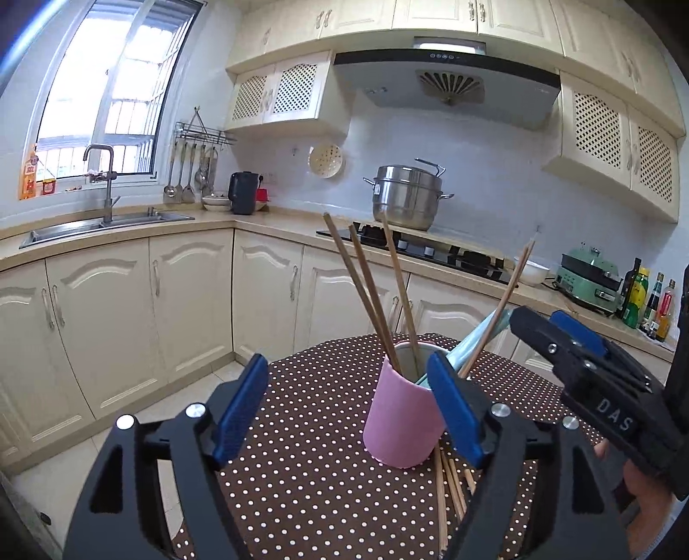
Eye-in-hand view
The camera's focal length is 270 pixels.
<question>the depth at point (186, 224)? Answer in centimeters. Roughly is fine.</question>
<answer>That's 88 centimeters.</answer>
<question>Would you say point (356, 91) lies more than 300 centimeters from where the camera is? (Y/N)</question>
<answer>N</answer>
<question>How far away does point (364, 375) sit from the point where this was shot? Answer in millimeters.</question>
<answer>The camera is 363 millimeters from point (364, 375).</answer>
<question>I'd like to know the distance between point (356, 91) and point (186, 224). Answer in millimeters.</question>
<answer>1209 millimeters</answer>
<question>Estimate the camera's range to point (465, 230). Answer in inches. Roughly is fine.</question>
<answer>Its depth is about 47 inches.</answer>
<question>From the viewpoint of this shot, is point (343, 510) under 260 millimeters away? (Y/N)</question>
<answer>Y</answer>
